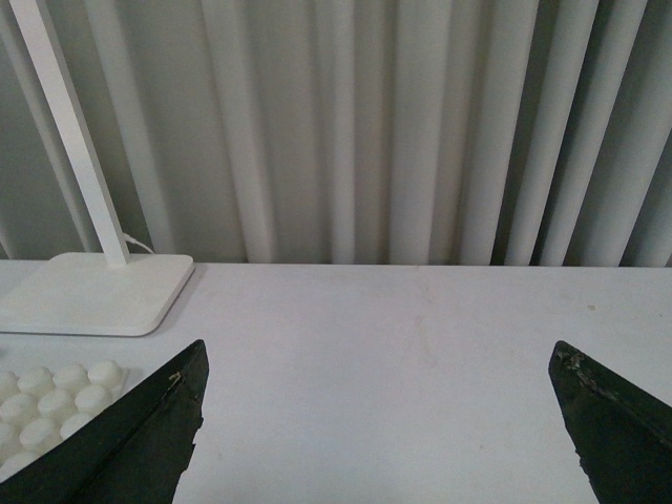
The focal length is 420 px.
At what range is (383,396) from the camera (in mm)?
399

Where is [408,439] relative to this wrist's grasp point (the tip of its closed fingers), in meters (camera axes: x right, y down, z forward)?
(0.054, 0.134, 0.257)

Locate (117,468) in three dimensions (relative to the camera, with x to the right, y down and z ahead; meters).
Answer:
(-0.035, 0.034, 0.066)

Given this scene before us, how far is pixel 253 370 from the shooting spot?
0.434 metres

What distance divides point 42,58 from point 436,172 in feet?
1.555

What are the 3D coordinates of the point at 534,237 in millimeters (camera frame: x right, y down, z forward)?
(286, -28, 601)

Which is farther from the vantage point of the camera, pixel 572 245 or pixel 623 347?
pixel 572 245

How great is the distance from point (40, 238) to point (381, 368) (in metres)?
0.613

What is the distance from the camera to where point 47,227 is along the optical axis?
674mm

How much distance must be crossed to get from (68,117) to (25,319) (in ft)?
0.787

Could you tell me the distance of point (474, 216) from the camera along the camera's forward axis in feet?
1.978

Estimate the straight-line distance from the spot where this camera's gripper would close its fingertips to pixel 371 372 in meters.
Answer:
0.342

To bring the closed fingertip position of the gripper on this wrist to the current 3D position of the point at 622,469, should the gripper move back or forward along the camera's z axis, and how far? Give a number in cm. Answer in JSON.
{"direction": "back", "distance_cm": 2.3}

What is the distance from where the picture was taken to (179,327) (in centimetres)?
49.8

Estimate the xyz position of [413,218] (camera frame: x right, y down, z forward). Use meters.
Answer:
(0.110, -0.055, 0.601)

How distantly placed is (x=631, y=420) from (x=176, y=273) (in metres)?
0.562

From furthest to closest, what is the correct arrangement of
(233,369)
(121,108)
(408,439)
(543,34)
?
(121,108) → (543,34) → (233,369) → (408,439)

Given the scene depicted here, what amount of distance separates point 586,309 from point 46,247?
81.9 centimetres

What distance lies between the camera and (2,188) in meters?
0.641

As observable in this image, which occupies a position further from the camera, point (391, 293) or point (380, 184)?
point (380, 184)

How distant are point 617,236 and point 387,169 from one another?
1.106 feet

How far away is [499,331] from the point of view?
480mm

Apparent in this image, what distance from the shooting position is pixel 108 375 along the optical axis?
15.95 inches

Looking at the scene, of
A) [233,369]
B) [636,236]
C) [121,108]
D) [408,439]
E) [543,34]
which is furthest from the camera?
[636,236]

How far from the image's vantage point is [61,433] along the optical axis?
347mm

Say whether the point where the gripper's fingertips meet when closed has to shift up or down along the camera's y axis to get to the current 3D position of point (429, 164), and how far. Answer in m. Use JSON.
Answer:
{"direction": "up", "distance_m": 0.146}

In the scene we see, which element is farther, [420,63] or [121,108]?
[121,108]
